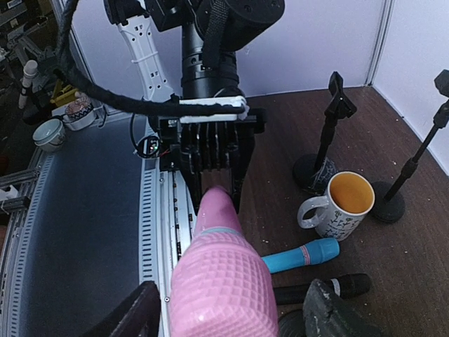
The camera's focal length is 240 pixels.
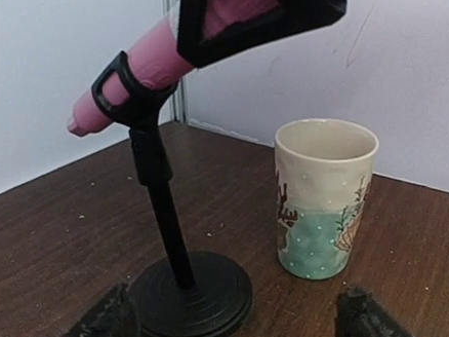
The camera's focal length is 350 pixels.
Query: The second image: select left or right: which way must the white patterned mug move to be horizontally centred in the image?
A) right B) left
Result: B
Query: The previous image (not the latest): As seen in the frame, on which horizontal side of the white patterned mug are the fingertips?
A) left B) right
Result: A
